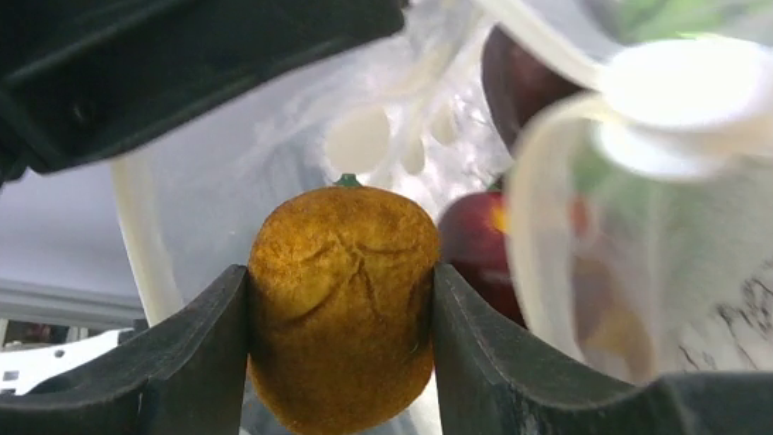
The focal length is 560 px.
Do I correct left or right to get aligned with the red fruit seen at column 472, row 222? Answer: right
What is the forward (approach-axis) distance from the jaw tips to the red fruit seen at column 472, row 222, in cm? Number only. Answer: 2.8
Determine how far the end effector tips are from the small brown toy fruit seen at column 344, row 257. Use cm. Number only. Answer: 2.3
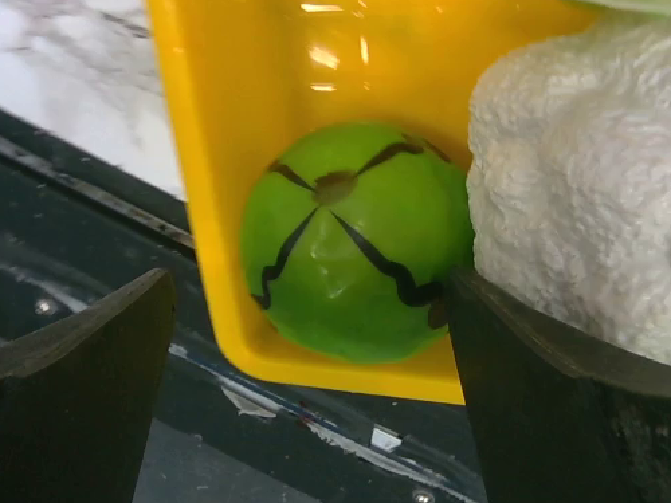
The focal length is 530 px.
Do I correct left or right to get aligned with the green toy fruit seen at column 357, row 227? Answer: right
What is the forward (approach-axis) distance from the jaw tips to the yellow tray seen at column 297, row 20, in cm? Number only. Answer: 9.6
